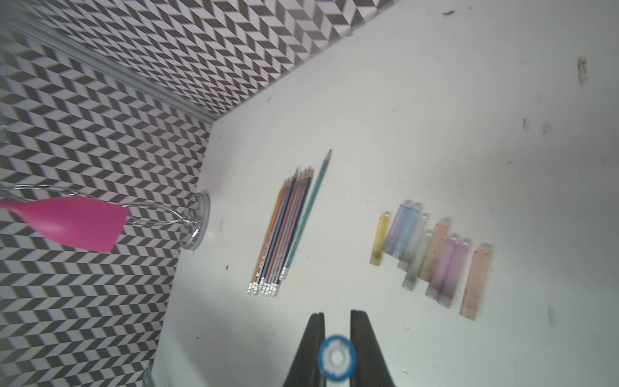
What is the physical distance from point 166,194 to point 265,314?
0.533m

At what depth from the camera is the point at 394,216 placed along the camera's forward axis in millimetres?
222

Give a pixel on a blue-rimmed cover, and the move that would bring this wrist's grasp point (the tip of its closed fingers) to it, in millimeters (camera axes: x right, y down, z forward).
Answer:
(336,358), offset (2, -6, -28)

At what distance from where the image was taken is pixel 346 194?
271 millimetres

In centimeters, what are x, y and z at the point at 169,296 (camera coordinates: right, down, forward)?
(-47.1, 26.2, 64.7)

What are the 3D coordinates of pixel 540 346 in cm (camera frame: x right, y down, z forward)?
(13.5, 8.5, 13.6)

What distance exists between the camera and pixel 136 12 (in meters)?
0.392

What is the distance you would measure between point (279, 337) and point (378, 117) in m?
0.296

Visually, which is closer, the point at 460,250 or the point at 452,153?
the point at 460,250

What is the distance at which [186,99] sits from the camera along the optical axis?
0.627 metres

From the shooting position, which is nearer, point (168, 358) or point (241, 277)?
point (241, 277)

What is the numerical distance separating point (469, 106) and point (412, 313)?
184mm

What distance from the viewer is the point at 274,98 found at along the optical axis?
1.520 ft

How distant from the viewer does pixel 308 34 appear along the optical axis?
1.225 feet

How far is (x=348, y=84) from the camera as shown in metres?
0.319

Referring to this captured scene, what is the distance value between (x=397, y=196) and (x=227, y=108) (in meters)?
0.603

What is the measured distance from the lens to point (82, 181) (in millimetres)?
517

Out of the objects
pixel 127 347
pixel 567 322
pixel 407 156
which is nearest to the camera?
pixel 567 322
